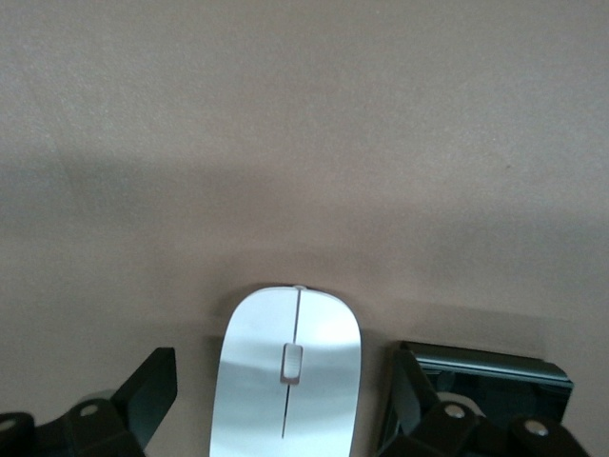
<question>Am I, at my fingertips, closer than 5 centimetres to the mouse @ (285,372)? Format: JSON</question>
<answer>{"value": true}</answer>
